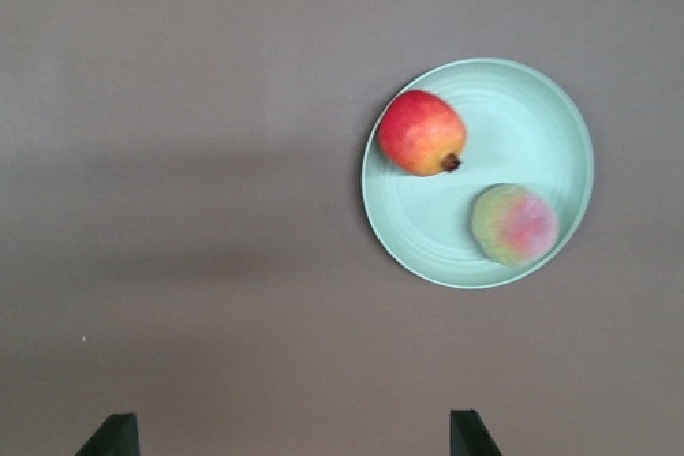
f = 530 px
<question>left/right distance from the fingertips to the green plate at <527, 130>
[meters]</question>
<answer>Roughly 0.210 meters right.</answer>
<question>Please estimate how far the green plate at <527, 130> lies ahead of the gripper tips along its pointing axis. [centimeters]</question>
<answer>That'd be 37.2 centimeters.</answer>
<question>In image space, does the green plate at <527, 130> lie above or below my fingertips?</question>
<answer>The green plate at <527, 130> appears above the fingertips in the photo.</answer>
